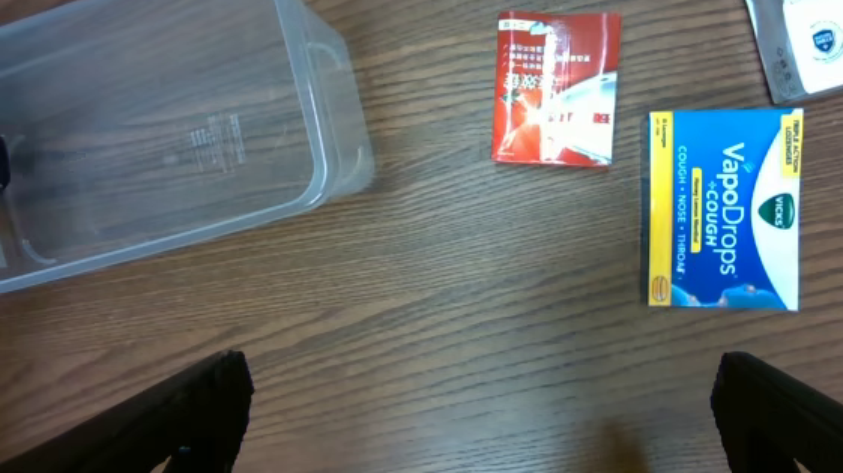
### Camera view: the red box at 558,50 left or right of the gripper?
Right

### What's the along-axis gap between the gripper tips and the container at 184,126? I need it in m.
0.269 meters

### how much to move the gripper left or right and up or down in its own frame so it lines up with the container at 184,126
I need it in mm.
213 millimeters to the left; 26 millimeters down

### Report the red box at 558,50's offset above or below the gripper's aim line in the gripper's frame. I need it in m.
0.034 meters up

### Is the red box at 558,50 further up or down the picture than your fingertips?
Up

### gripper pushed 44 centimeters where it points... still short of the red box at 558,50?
No

